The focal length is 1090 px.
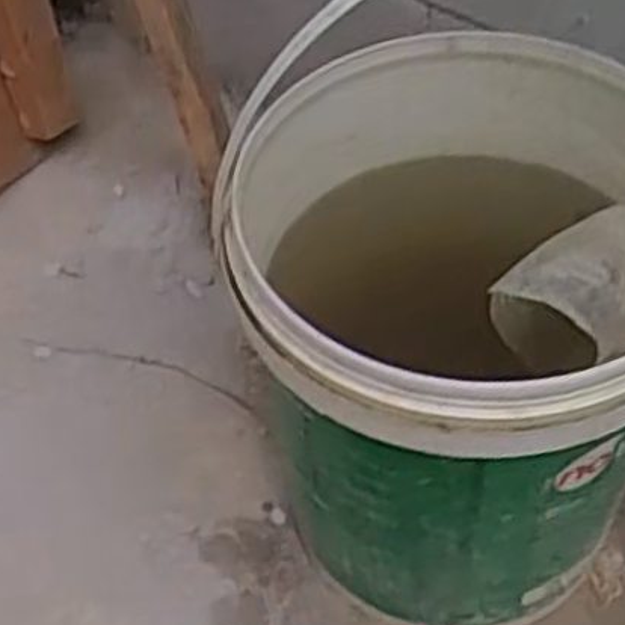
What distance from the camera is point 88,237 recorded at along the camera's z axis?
1.155m

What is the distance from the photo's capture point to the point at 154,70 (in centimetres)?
129.1

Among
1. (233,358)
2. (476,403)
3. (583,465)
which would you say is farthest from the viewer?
(233,358)

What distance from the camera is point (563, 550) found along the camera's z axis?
0.753 meters

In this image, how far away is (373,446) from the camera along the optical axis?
25.31 inches

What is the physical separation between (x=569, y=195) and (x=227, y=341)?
15.86 inches

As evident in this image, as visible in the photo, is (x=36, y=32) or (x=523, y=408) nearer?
(x=523, y=408)

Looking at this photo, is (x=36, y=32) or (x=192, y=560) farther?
(x=36, y=32)

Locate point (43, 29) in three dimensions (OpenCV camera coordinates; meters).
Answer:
(-0.267, -0.281, 1.084)

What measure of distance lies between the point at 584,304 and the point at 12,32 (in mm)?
690

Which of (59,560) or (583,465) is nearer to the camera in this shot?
(583,465)

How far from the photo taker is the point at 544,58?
73.2cm

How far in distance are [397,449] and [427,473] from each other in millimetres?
33

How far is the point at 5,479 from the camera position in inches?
38.17

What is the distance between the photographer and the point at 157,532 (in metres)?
0.921

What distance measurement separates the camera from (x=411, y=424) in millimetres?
595

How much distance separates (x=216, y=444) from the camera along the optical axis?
97.2cm

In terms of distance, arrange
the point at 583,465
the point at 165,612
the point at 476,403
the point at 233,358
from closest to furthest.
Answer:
the point at 476,403
the point at 583,465
the point at 165,612
the point at 233,358

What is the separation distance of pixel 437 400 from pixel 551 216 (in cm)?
22.4

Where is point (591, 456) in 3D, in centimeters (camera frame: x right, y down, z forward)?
(17.0, 8.8, 66.4)

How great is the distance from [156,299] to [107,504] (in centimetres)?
22.8

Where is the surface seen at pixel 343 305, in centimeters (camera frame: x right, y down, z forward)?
(2.2, -0.5, 77.7)

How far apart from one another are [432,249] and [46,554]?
423 millimetres
